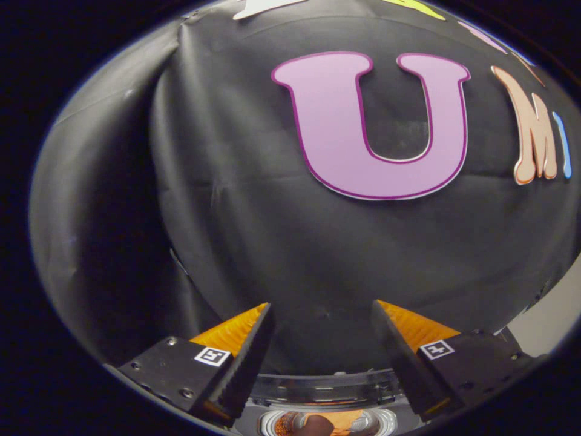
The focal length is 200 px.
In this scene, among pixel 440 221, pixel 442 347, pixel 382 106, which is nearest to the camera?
pixel 442 347

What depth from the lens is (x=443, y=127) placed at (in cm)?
19.9

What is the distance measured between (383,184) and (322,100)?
175 mm

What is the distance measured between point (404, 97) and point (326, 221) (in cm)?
26.5

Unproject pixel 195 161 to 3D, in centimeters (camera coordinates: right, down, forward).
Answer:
(-15.6, -10.3, 28.3)

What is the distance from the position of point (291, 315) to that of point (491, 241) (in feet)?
1.590

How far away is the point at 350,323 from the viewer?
14.45 inches

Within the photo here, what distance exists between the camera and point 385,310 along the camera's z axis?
11.0cm

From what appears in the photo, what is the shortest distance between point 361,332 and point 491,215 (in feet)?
1.344

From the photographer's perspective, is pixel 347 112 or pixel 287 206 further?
pixel 287 206

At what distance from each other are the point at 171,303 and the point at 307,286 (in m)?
0.276

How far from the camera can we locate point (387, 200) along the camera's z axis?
0.291 metres

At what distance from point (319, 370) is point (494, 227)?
0.591 metres

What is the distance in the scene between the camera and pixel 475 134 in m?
0.180

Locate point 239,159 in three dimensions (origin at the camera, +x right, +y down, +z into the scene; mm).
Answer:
(-87, -110, 308)

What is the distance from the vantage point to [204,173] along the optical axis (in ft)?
0.986

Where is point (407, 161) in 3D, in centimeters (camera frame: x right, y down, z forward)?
(17.2, -10.1, 25.0)

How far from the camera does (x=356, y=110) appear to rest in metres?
0.233

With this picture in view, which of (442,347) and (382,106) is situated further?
(382,106)

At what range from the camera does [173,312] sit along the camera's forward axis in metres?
0.283

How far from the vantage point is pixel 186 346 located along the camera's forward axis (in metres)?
0.068

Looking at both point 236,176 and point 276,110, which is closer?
point 276,110

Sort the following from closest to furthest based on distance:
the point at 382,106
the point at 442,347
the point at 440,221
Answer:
the point at 442,347, the point at 382,106, the point at 440,221
